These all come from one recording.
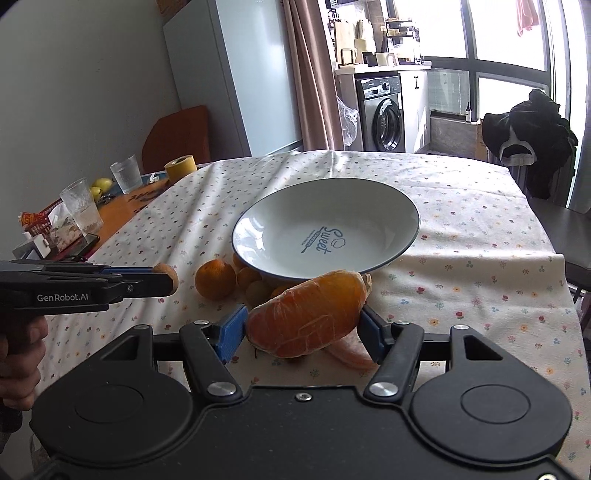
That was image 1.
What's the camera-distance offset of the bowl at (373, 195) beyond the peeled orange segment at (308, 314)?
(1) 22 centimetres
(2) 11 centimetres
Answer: (1) 22 centimetres
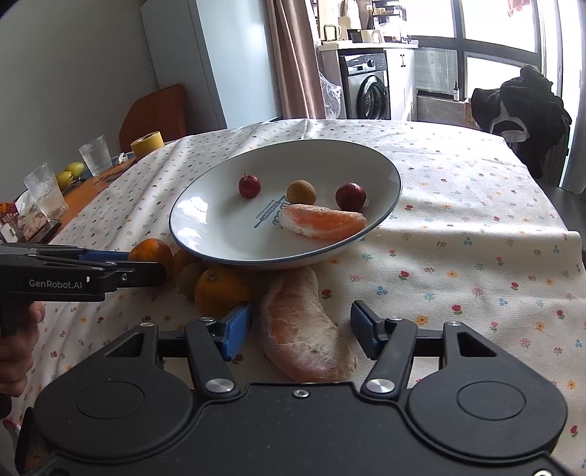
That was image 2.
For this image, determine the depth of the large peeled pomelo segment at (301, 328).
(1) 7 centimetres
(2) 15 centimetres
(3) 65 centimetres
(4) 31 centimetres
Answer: (2) 15 centimetres
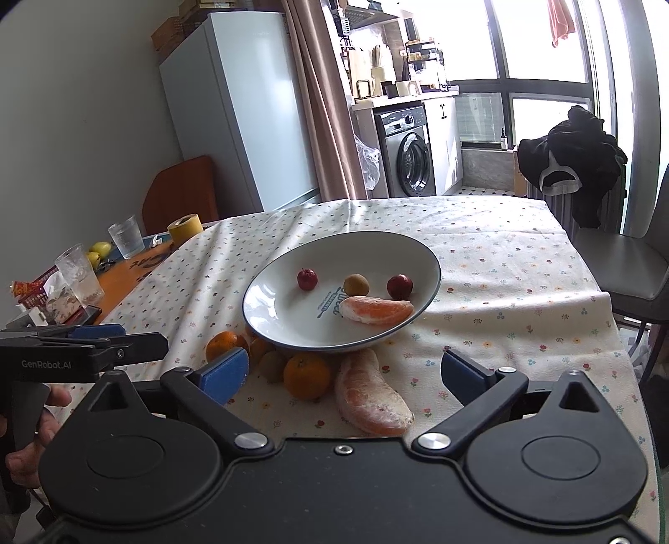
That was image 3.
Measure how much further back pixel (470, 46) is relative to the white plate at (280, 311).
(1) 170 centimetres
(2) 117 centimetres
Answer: (1) 170 centimetres
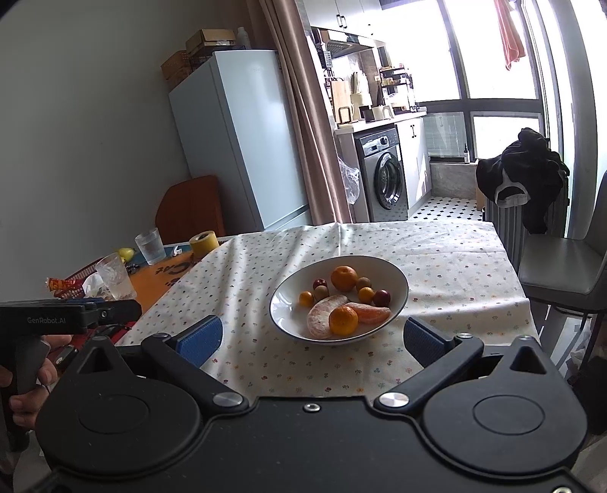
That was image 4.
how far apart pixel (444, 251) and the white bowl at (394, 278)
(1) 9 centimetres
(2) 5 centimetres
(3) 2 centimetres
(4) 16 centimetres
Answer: (4) 16 centimetres
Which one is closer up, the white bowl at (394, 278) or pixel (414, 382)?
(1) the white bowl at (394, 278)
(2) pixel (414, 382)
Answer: (2) pixel (414, 382)
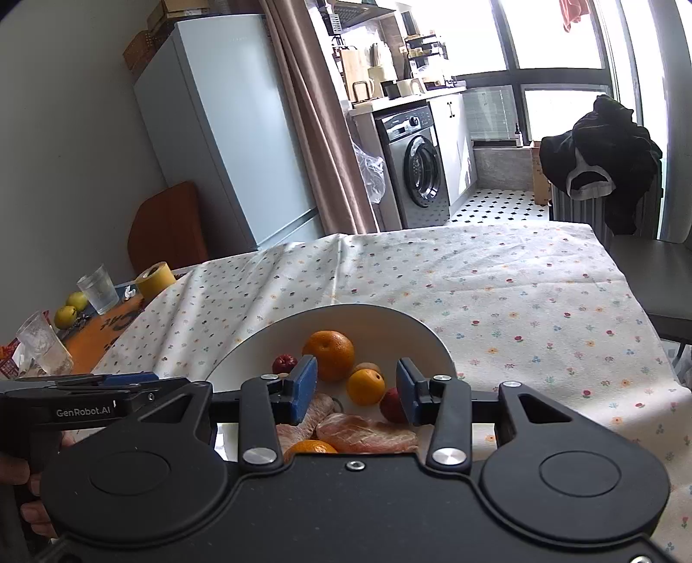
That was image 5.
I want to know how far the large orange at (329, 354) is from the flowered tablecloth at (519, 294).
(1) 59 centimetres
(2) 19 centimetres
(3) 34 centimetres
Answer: (2) 19 centimetres
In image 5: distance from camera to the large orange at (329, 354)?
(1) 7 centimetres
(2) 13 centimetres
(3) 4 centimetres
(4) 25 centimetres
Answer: (4) 25 centimetres
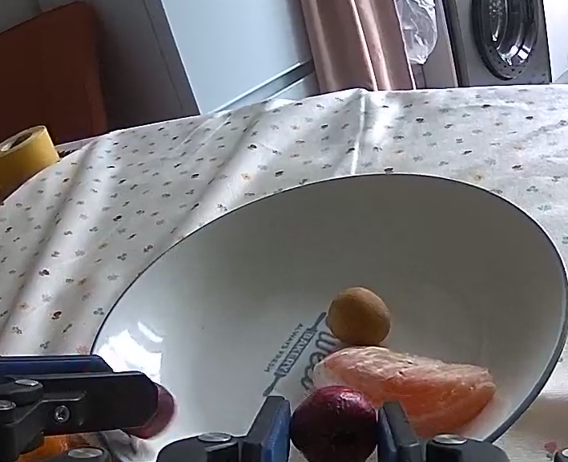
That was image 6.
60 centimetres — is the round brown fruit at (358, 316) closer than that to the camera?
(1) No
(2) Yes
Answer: (2) Yes
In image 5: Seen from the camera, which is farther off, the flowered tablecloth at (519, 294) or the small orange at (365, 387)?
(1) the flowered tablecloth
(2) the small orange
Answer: (1) the flowered tablecloth
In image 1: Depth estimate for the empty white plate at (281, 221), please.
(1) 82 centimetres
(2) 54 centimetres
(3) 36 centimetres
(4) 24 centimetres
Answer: (3) 36 centimetres
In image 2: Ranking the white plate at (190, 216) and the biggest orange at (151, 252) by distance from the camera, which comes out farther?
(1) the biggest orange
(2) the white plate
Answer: (2) the white plate
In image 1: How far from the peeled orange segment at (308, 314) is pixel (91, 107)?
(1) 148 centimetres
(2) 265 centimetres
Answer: (1) 148 centimetres
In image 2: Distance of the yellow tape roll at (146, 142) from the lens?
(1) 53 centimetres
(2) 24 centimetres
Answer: (1) 53 centimetres
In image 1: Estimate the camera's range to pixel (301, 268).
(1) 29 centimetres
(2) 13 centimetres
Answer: (1) 29 centimetres
